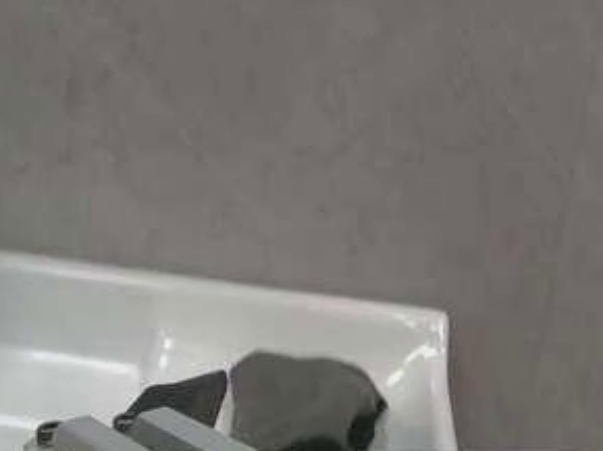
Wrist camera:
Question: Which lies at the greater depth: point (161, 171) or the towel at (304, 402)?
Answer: The more distant is point (161, 171).

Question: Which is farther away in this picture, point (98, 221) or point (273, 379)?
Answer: Point (98, 221) is deeper.

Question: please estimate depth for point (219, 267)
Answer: Somewhere near 25.1 inches.

